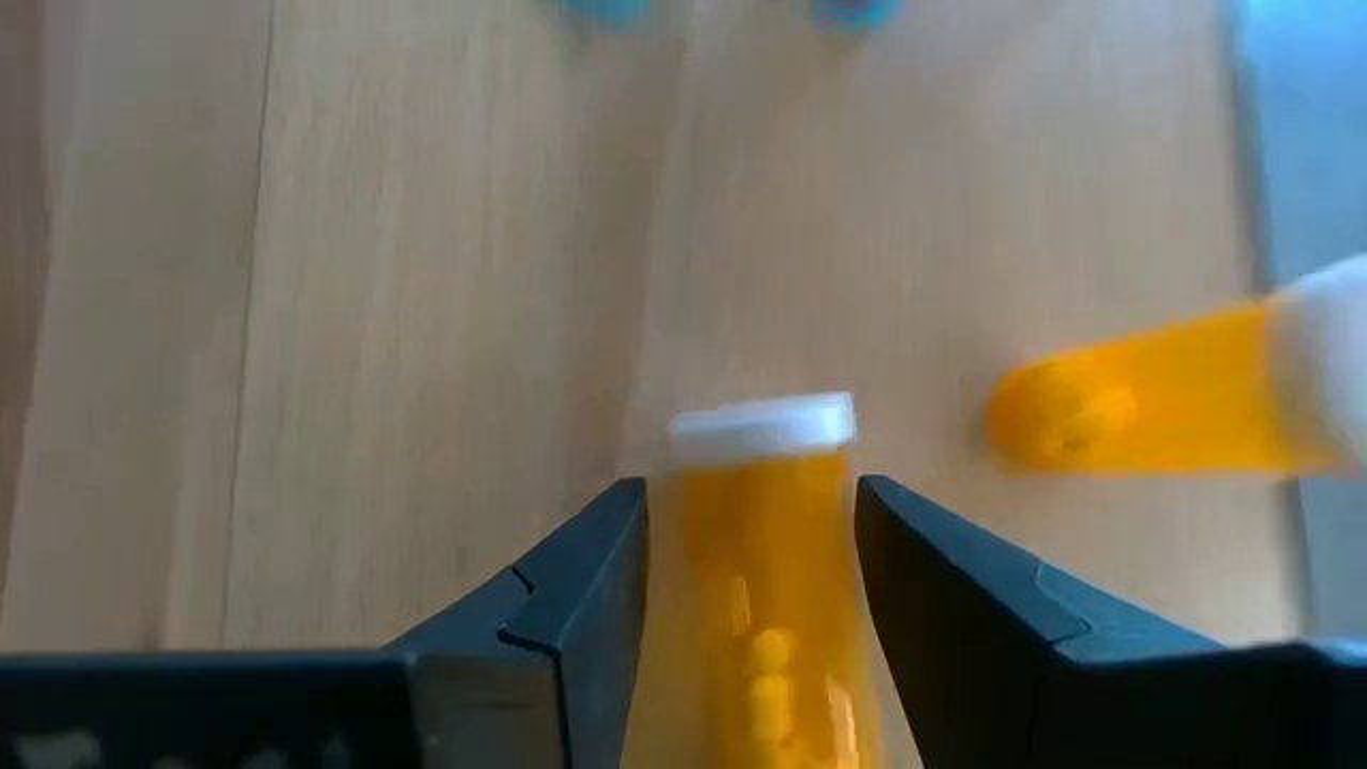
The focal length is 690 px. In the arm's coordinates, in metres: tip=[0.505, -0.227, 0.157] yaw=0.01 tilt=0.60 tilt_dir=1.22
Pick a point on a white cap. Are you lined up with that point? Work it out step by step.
White cap: at (748, 430)
Going straight down, the gripper lands at: (763, 502)
Gap right in the picture: about -0.004 m
Gap up in the picture: about 0.011 m
Picture right, in the arm's axes = (cos(yaw), sin(yaw)) = (cos(0.01), sin(0.01)) = (1.000, 0.010)
Picture up, in the arm's axes = (-sin(yaw), cos(yaw)) = (-0.010, 1.000)
Move = gap right * picture right + gap up * picture up = -0.004 * (1.000, 0.010) + 0.011 * (-0.010, 1.000) = (-0.004, 0.011) m
Target = tip + move = (0.505, -0.227) + (-0.004, 0.011) = (0.501, -0.216) m
Distance to move = sqrt((-0.004)^2 + 0.011^2) = 0.012 m
Lined up (within 0.02 m)? 0.012 < 0.02, so yes
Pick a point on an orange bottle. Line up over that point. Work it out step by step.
Orange bottle: at (1227, 391)
Going straight down, the gripper lands at: (763, 502)
Gap right in the picture: about 0.049 m
Gap up in the picture: about 0.014 m
Picture right, in the arm's axes = (cos(yaw), sin(yaw)) = (cos(0.01), sin(0.01)) = (1.000, 0.010)
Picture up, in the arm's axes = (-sin(yaw), cos(yaw)) = (-0.010, 1.000)
Move = gap right * picture right + gap up * picture up = 0.049 * (1.000, 0.010) + 0.014 * (-0.010, 1.000) = (0.049, 0.014) m
Target = tip + move = (0.505, -0.227) + (0.049, 0.014) = (0.554, -0.213) m
Distance to move = sqrt(0.049^2 + 0.014^2) = 0.051 m
Lined up before the move (within 0.02 m)? 0.051 >= 0.02, so no
